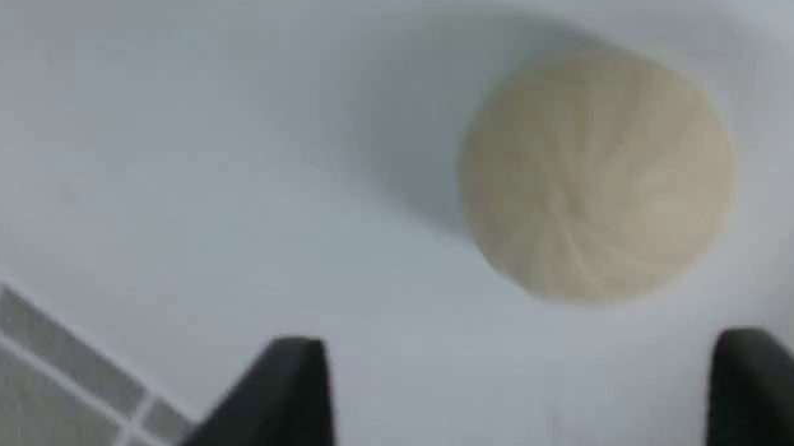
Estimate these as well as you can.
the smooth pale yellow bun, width 5.1 centimetres.
